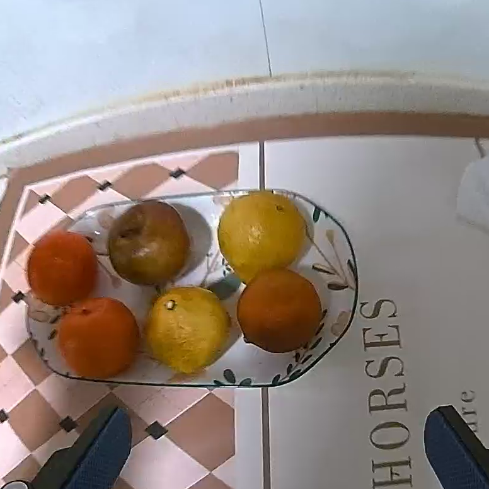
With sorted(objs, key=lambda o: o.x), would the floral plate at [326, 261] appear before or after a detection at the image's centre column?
After

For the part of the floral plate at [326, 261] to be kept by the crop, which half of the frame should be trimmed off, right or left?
Left

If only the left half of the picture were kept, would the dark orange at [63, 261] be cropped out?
No

